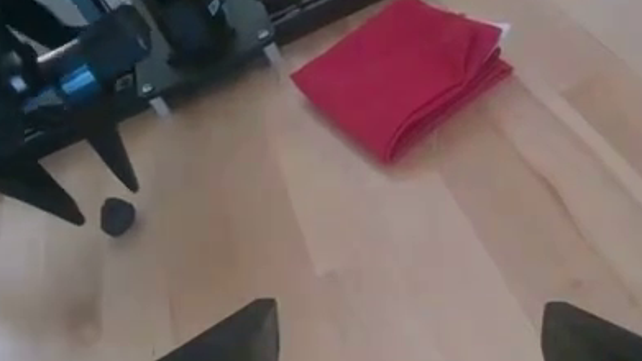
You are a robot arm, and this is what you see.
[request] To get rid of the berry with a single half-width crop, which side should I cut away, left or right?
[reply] Left.
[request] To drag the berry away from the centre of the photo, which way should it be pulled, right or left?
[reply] Left.
